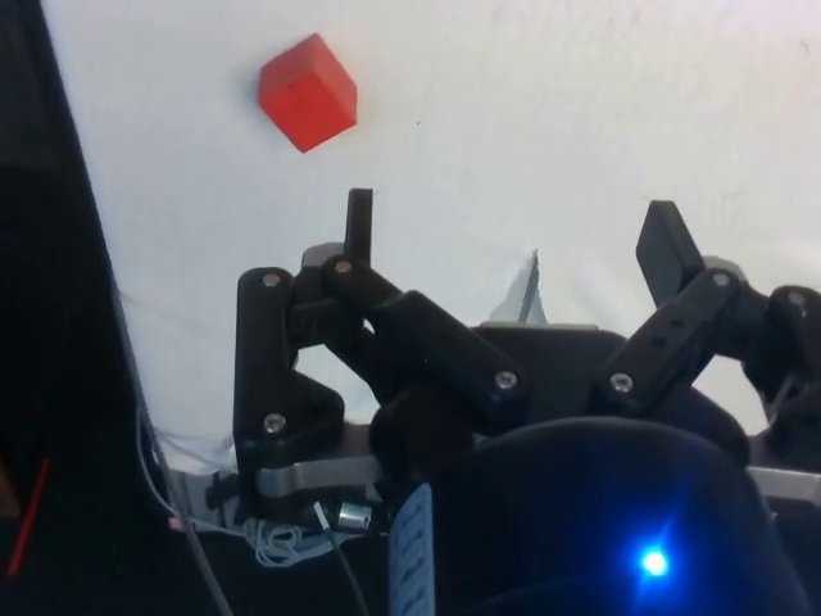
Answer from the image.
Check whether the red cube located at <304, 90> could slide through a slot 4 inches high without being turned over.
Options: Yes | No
Yes
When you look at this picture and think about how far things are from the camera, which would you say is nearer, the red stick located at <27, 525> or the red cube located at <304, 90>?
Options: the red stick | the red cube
the red cube
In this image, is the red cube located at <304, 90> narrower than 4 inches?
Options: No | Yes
Yes
